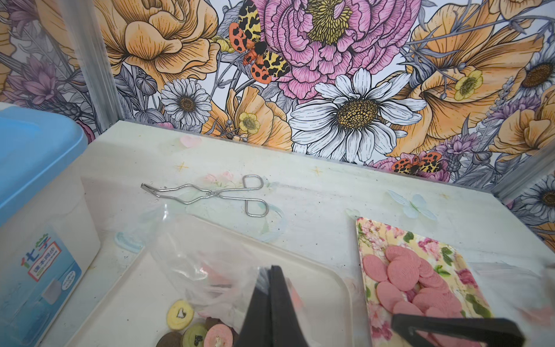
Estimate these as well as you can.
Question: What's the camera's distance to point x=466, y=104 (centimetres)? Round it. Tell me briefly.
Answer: Seen from the camera, point x=466, y=104 lies at a depth of 51 centimetres.

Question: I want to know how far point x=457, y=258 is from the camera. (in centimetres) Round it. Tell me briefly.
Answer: Along the camera's viewing axis, point x=457, y=258 is 40 centimetres out.

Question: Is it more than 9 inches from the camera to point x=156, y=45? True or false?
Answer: True.

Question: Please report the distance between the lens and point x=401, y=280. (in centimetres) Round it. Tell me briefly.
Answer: Point x=401, y=280 appears at a camera distance of 34 centimetres.

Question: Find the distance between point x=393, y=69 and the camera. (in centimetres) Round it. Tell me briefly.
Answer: Point x=393, y=69 lies at roughly 46 centimetres from the camera.

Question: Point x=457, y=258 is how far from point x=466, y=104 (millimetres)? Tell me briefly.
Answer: The real-world distance between point x=466, y=104 and point x=457, y=258 is approximately 359 millimetres.

